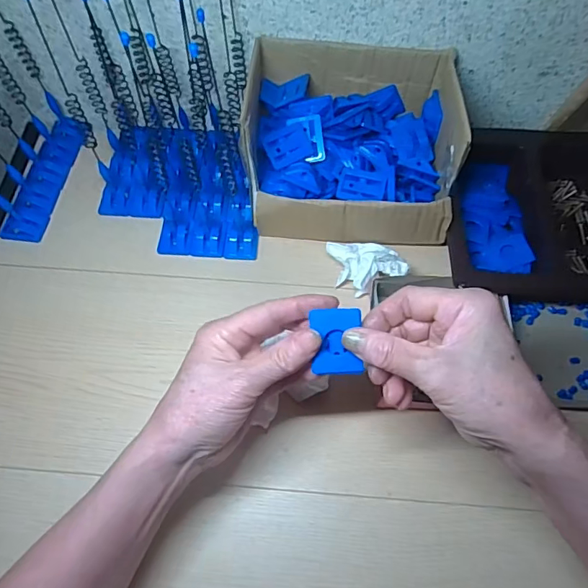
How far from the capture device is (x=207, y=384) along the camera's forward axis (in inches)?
12.29

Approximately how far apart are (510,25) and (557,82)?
90mm

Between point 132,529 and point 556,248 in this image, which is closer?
point 132,529

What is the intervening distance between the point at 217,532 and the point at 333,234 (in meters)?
0.289

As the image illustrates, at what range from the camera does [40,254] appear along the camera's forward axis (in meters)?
0.503

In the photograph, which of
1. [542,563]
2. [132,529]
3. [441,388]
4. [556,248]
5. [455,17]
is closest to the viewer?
[441,388]

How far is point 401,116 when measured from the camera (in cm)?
52.1

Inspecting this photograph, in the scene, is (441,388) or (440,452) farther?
(440,452)

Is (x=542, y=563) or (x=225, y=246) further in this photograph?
(x=225, y=246)

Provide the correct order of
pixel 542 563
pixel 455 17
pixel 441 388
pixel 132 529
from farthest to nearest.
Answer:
pixel 455 17 > pixel 542 563 > pixel 132 529 > pixel 441 388

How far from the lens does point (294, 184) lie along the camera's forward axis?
0.475 metres

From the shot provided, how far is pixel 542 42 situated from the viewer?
45.2 centimetres

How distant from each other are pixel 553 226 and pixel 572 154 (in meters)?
0.094

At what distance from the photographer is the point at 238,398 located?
0.309m

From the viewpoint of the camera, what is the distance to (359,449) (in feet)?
1.351

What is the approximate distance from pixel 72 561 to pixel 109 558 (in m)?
0.022

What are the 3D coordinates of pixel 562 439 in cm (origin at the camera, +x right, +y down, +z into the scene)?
(14.8, 8.0, 26.4)

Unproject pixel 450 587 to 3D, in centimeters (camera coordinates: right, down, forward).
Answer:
(12.2, 22.8, 37.3)

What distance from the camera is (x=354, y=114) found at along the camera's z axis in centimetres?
48.1

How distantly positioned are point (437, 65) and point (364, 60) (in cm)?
7.2

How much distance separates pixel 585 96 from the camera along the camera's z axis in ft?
1.543

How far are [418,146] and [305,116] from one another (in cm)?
11.9

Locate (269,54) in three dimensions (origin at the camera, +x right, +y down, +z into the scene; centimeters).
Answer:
(-2.4, -23.8, 47.7)
